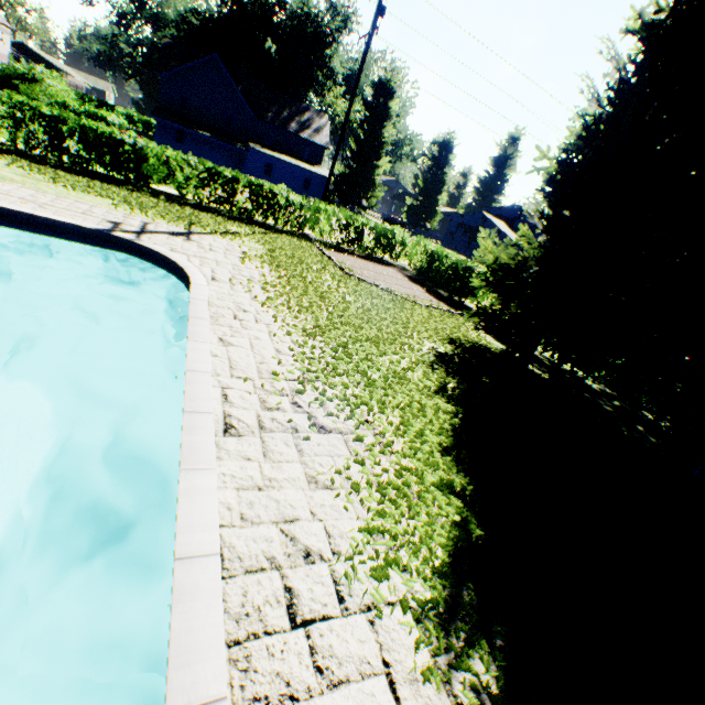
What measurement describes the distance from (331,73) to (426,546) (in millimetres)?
66915

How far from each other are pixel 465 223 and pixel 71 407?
57918 mm

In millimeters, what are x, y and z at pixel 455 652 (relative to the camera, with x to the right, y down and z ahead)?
(758, 2210, 2596)

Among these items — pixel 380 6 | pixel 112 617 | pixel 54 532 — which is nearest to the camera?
pixel 112 617

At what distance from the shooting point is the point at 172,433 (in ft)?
23.4

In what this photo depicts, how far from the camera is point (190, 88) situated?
40.7 metres

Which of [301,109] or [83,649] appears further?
[301,109]

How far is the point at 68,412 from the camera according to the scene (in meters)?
6.93

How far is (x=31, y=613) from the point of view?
402cm

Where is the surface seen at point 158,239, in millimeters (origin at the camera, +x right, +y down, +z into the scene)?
(-5016, -2913, 9094)

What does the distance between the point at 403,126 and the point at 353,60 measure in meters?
16.1

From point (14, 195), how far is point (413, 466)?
10924mm

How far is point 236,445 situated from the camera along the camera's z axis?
3.69 meters

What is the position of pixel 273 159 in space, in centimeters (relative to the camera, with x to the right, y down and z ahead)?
(-953, -2339, 4266)

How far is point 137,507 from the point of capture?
5.58 metres

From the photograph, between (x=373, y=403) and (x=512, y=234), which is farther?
(x=512, y=234)

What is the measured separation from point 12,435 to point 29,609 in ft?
10.8

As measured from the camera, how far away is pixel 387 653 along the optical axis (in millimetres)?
2443

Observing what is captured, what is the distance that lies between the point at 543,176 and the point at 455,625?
9049 millimetres

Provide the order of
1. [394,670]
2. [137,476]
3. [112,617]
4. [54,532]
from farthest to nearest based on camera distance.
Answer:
1. [137,476]
2. [54,532]
3. [112,617]
4. [394,670]

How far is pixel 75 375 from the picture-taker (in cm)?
802

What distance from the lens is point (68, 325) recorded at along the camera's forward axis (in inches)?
351

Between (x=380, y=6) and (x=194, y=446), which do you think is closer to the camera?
(x=194, y=446)
